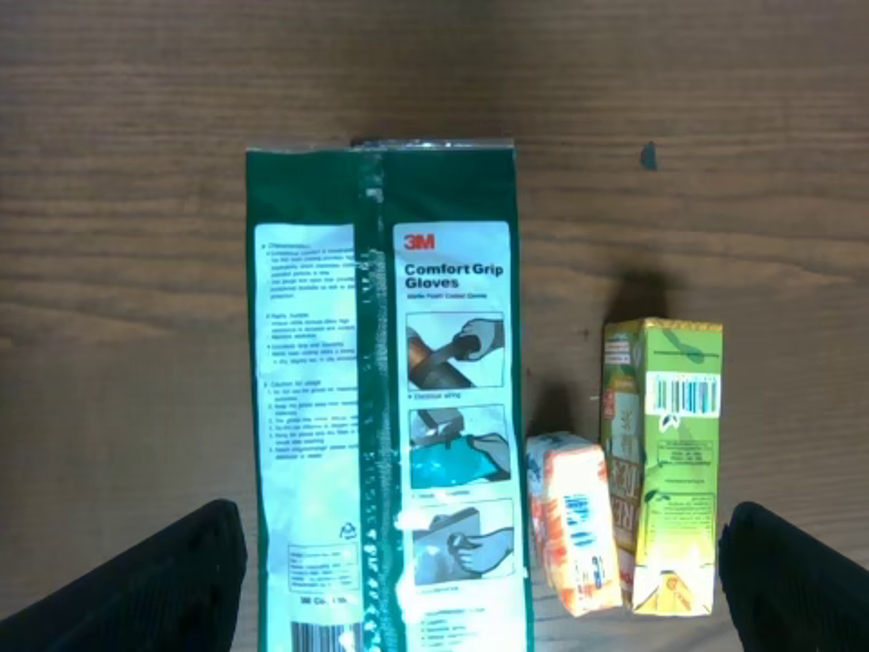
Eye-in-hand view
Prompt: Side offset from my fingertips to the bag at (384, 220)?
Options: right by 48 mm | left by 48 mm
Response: left by 48 mm

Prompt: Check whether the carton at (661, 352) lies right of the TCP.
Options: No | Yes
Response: Yes

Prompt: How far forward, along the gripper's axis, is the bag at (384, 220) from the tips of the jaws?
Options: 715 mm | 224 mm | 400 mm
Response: 224 mm

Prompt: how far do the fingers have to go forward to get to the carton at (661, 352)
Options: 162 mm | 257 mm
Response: 162 mm

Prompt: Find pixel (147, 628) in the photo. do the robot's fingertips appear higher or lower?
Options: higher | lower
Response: higher

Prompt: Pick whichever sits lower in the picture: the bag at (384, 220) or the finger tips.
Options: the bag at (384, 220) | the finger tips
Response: the finger tips

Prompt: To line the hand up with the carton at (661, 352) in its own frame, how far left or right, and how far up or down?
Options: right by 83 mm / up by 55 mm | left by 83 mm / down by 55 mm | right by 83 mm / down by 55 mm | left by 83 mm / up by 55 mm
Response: right by 83 mm / down by 55 mm

